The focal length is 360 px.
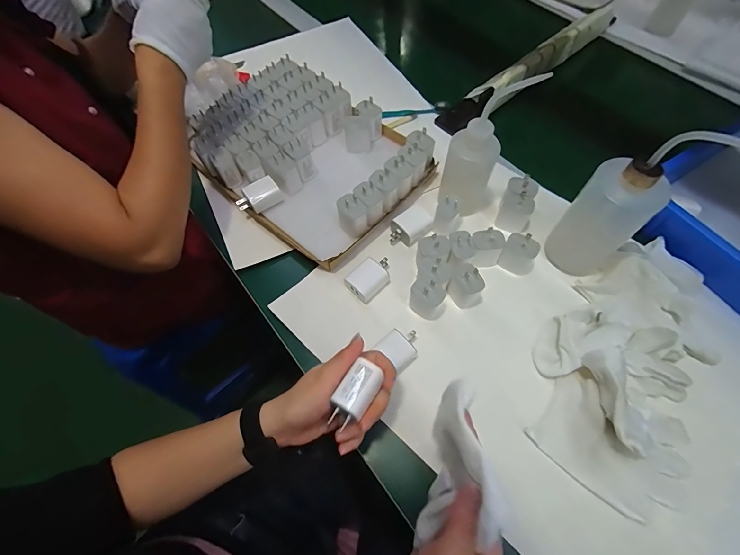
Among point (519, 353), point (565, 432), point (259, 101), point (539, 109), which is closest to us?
point (565, 432)

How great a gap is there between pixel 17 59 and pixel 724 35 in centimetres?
114.1

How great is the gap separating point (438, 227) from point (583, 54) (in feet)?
1.928

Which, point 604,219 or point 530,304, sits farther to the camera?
point 530,304

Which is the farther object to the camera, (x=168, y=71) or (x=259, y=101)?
(x=259, y=101)

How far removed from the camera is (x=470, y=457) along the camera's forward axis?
0.843 feet

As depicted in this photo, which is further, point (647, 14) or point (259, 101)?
point (647, 14)

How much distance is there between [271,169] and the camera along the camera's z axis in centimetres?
51.4

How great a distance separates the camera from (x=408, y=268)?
495 millimetres

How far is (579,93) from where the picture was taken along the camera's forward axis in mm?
763

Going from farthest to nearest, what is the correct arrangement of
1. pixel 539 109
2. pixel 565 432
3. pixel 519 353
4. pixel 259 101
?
pixel 539 109 > pixel 259 101 > pixel 519 353 > pixel 565 432

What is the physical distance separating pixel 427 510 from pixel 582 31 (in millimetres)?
820

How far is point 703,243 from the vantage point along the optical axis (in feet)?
1.505

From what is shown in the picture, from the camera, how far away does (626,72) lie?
2.417ft

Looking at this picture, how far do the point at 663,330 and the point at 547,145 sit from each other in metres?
0.433

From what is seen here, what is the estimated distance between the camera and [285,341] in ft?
1.525

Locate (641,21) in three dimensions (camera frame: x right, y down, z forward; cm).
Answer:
(56.5, -53.4, 74.0)

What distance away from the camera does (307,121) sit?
54.6cm

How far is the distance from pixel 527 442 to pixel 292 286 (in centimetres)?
34.1

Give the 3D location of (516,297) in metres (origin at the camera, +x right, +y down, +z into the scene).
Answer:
(0.197, 0.026, 0.478)

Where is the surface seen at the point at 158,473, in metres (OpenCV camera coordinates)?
(-0.202, 0.187, 0.340)

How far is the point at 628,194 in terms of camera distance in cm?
37.2

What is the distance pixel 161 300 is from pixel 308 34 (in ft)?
2.086
